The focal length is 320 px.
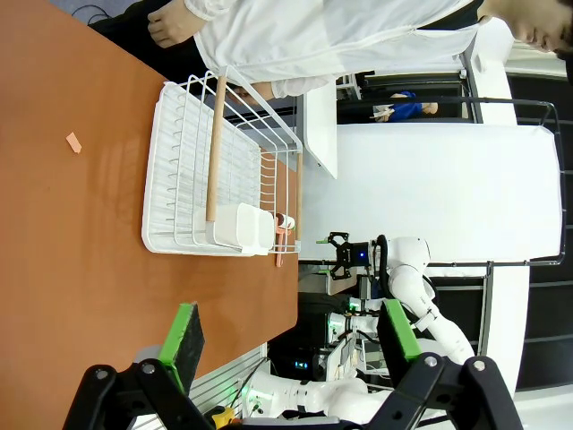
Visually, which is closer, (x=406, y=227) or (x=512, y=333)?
(x=406, y=227)

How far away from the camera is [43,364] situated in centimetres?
28.8

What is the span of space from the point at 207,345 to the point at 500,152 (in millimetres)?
1861

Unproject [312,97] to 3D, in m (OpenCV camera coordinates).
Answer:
(0.111, -0.528, 1.329)

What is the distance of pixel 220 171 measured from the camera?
0.71 metres

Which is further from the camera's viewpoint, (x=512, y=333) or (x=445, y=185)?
(x=512, y=333)

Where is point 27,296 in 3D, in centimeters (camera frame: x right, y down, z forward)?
(-29.9, 8.9, 28.2)

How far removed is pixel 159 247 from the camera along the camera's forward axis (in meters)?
0.51

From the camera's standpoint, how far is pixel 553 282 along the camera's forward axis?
96.39 inches

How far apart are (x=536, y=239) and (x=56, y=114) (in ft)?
7.15

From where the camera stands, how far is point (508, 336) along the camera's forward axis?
2424mm

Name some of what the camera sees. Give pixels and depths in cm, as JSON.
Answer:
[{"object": "table", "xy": [89, 251], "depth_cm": 38.1}, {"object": "scrap", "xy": [73, 141], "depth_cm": 35.3}]

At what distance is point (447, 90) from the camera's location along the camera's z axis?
284.0cm

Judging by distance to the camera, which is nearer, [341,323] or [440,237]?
[440,237]

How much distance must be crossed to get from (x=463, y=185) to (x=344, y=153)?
72.7cm

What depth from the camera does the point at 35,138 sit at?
0.971ft

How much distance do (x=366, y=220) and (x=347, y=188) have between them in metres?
0.21

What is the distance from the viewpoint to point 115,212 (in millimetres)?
427
